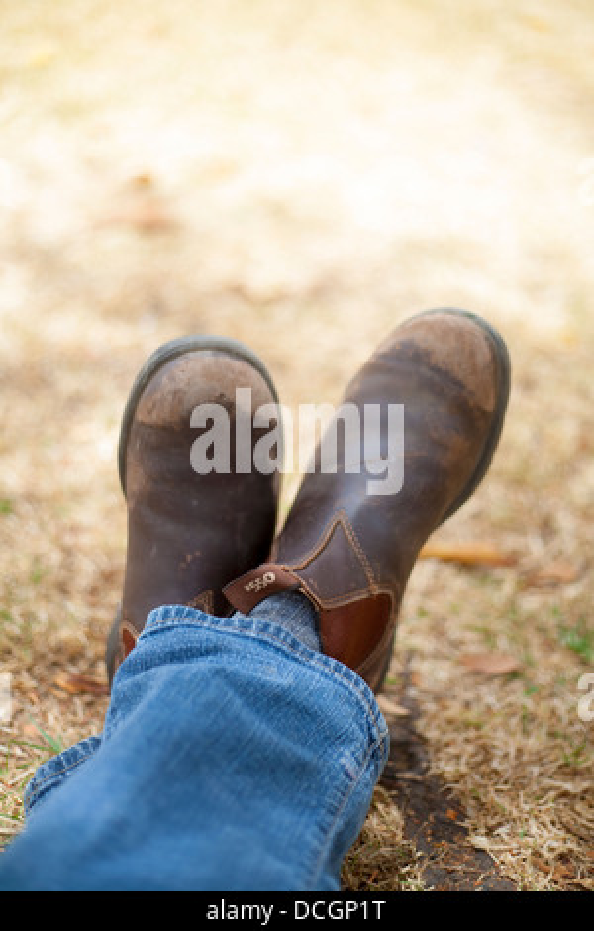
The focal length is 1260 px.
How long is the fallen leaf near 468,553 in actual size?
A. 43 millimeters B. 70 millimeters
B
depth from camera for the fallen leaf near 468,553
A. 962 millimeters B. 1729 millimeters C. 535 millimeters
A
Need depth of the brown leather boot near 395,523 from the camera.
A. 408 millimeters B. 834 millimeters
B
